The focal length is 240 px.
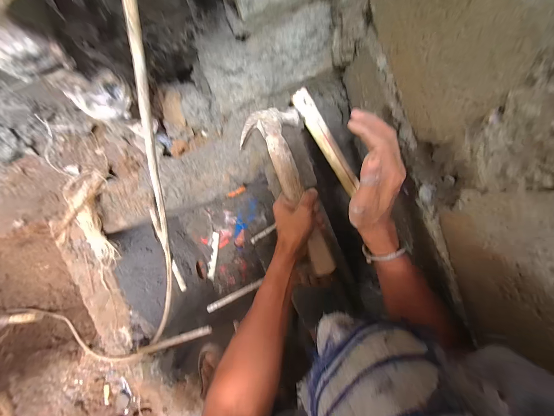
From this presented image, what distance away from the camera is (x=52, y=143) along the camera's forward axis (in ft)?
1.699

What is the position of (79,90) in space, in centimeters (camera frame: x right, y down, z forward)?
(-24.5, -14.5, 29.2)

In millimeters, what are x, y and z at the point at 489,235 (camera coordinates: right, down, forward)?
(203, 26, 226)

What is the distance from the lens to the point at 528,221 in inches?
7.06

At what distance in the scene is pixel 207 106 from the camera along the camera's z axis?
47.6cm

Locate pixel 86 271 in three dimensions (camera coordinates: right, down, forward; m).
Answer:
(-0.425, 0.140, 0.524)

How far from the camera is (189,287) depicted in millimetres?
774

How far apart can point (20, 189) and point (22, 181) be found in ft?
0.067

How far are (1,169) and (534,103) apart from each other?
820 millimetres

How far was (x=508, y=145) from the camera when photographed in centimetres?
17.5

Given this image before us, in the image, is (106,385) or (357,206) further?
(106,385)

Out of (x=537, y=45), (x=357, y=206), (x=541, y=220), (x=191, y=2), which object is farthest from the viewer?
(x=191, y=2)

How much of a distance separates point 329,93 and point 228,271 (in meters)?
0.709

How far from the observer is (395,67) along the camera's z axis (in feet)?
0.928

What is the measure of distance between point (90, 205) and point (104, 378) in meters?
0.431

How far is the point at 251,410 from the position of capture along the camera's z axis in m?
0.274

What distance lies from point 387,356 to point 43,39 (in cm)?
39.6

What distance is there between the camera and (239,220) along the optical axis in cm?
88.9

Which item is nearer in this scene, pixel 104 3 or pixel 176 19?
pixel 104 3

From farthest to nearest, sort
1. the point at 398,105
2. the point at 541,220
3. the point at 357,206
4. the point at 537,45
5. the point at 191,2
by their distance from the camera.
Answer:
1. the point at 191,2
2. the point at 398,105
3. the point at 357,206
4. the point at 541,220
5. the point at 537,45

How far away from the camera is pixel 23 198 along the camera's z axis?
538mm

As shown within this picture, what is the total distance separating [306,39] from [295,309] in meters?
0.494

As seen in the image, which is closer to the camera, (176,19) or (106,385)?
(176,19)
